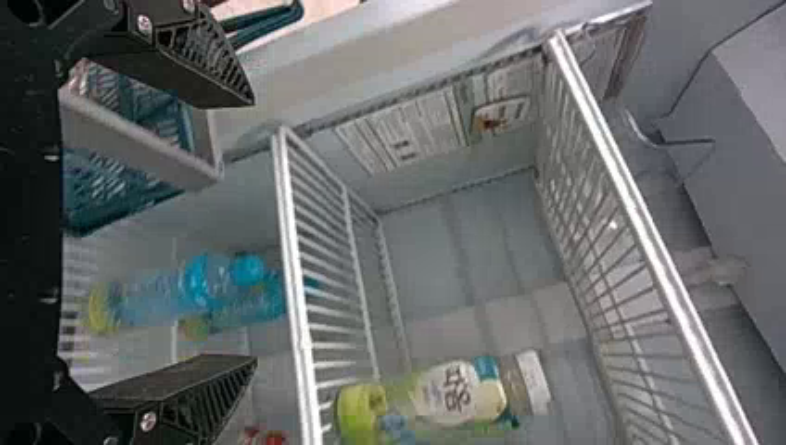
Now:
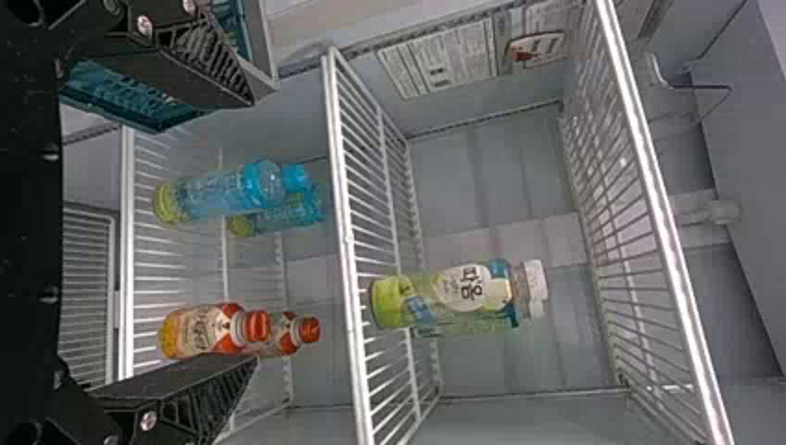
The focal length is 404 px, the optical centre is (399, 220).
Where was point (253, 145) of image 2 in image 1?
[211, 234]
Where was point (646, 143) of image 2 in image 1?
[638, 206]
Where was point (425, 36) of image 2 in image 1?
[383, 109]
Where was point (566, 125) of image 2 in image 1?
[544, 190]
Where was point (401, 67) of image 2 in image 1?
[362, 142]
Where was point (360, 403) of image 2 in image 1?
out of view
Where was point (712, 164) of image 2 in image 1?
[703, 219]
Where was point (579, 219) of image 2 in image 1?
[570, 290]
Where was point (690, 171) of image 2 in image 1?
[681, 229]
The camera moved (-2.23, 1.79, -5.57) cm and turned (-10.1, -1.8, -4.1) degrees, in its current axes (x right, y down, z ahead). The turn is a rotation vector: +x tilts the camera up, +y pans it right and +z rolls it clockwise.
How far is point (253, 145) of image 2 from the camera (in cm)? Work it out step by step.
Match in image 1: (211, 234)
Lens distortion: small
Corrected for the turn = (211, 234) rotated by (10.1, 1.8, 4.1) degrees = (226, 150)
Disparity in x = 226 − 253 = -27 px
Pixels from centre = 226 − 399 = -173 px
Depth = (focal length × move right − pixels from centre × move ahead) / disparity = (404 × (-2.23) − (-173) × (-5.57)) / (-27) = (-900.92 − 963.61) / (-27) = -1864.53 / (-27) = 69.1 cm
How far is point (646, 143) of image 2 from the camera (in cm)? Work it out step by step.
Match in image 1: (638, 206)
Lens distortion: small
Corrected for the turn = (638, 206) rotated by (10.1, 1.8, 4.1) degrees = (663, 151)
Disparity in x = 663 − 646 = 17 px
Pixels from centre = 663 − 399 = 264 px
Depth = (focal length × move right − pixels from centre × move ahead) / disparity = (404 × (-2.23) − 264 × (-5.57)) / 17 = (-900.92 − (-1470.48)) / 17 = 569.56 / 17 = 33.5 cm
